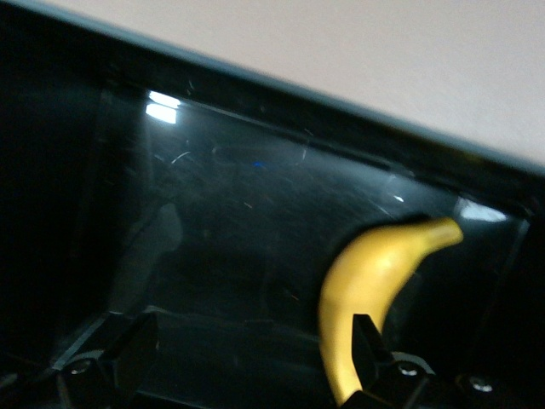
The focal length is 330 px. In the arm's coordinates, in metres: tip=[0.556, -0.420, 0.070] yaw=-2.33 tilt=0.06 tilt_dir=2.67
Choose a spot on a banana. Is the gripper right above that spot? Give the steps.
Banana: pixel (366, 277)
Going straight down, the gripper lands at: (258, 280)
Offset right in the picture ≈ 0.067 m
Offset up in the picture ≈ 0.014 m
Picture right, in the arm's axes = (cos(yaw), sin(yaw)) = (cos(-2.33), sin(-2.33)) = (-0.688, -0.725)
Picture up, in the arm's axes = (-sin(yaw), cos(yaw)) = (0.725, -0.688)
Move = offset right × picture right + offset up × picture up = 0.067 × (-0.688, -0.725) + 0.014 × (0.725, -0.688) = (-0.036, -0.058) m
Target = tip + move = (0.556, -0.420) + (-0.036, -0.058) = (0.520, -0.478) m
Length of the move = √((-0.036)² + (-0.058)²) = 0.068 m
Lined up (within 0.02 m)? 0.068 ≥ 0.02, so no
